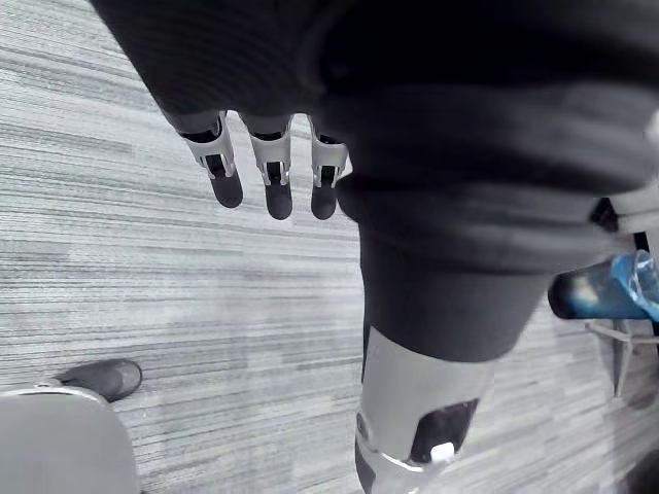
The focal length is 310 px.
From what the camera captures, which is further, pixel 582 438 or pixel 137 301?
pixel 582 438

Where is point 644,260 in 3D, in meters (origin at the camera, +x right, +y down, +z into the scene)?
(1.081, 0.012, 1.080)

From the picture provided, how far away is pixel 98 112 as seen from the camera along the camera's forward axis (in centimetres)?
52.6

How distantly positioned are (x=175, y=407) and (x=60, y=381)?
6.57 inches

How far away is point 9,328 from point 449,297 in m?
0.624

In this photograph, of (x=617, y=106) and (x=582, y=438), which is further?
(x=582, y=438)

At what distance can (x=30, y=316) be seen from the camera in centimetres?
45.0

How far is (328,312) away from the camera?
0.678m

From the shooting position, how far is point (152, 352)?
515 millimetres

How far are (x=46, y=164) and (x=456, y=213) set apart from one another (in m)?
0.659

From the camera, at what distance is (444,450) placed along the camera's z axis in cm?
9.1

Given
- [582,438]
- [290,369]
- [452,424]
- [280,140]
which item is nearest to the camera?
[452,424]

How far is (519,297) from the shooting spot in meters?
0.066

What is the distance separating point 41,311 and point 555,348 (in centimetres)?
145.8

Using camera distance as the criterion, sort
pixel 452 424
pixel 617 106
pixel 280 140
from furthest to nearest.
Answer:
pixel 280 140 > pixel 452 424 > pixel 617 106

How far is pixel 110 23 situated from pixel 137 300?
54.7 centimetres

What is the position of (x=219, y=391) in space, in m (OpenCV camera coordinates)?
(-0.210, 0.240, 0.554)

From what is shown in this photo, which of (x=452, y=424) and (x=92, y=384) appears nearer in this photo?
(x=452, y=424)

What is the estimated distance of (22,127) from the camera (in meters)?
0.475

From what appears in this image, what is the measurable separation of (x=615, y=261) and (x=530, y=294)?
1282 millimetres

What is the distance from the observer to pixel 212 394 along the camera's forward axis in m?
0.547

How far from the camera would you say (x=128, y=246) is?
52.2 cm

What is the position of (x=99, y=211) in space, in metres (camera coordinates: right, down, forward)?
(-0.392, -0.076, 0.509)
